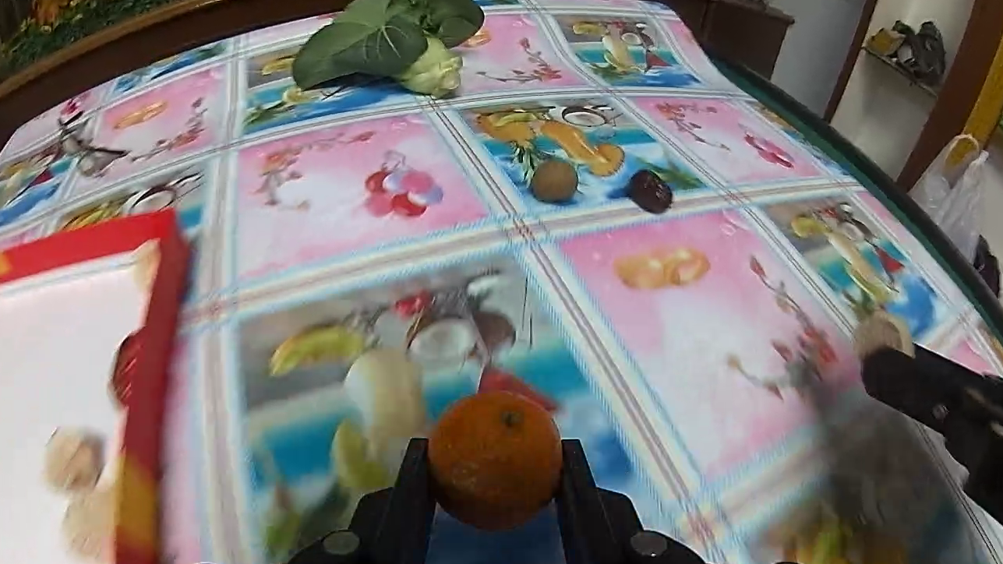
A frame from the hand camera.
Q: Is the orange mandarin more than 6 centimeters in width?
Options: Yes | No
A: No
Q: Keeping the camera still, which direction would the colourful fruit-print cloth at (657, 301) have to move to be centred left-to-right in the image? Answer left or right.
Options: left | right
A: left
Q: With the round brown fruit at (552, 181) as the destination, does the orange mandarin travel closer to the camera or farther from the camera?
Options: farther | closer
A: farther
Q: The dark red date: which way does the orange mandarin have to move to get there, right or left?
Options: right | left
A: right
